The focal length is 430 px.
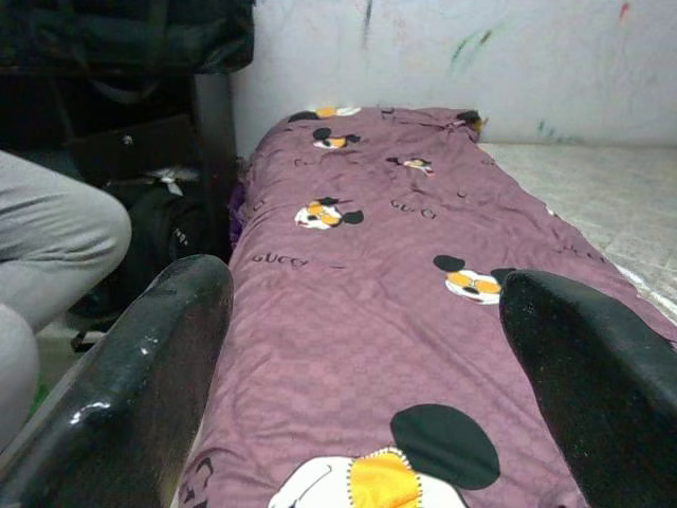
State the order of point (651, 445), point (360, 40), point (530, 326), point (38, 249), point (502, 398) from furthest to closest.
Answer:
1. point (360, 40)
2. point (38, 249)
3. point (502, 398)
4. point (530, 326)
5. point (651, 445)

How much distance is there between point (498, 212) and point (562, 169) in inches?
17.98

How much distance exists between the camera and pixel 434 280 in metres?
0.70

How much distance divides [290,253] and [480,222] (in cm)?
39.0

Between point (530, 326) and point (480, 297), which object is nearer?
point (530, 326)

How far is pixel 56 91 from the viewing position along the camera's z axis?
0.94m

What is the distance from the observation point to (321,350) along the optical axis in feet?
1.84

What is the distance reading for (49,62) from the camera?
0.87 m

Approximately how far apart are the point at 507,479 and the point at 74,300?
66.9 cm

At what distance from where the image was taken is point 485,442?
0.45 meters

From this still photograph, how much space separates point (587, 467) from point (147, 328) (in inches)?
2.90

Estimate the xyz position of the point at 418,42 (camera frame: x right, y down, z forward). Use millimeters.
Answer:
(220, -622, 1261)

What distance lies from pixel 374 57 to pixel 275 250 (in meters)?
0.79

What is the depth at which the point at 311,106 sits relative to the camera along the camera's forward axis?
1327 millimetres

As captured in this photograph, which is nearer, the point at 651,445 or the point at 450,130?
the point at 651,445

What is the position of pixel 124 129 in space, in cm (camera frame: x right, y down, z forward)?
(-49.6, -28.3, 97.1)

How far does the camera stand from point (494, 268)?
0.74 meters

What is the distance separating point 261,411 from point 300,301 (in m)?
0.20

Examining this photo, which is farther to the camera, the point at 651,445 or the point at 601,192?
the point at 601,192

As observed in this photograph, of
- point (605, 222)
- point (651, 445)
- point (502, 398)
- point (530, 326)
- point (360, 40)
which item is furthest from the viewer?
point (360, 40)

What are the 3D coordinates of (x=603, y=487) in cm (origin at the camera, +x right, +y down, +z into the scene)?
(4.0, 3.6, 6.7)

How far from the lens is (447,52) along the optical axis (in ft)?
4.20

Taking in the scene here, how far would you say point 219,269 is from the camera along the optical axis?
0.09 m
